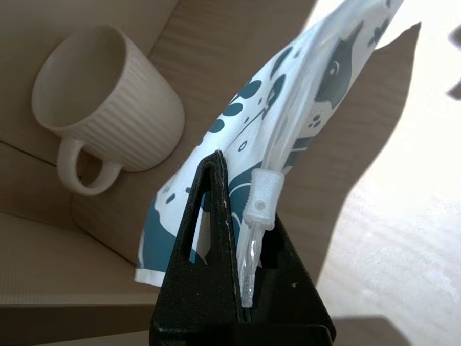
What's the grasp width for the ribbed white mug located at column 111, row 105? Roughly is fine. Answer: approx. 9 centimeters
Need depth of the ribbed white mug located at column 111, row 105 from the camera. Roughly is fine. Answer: approx. 22 centimeters
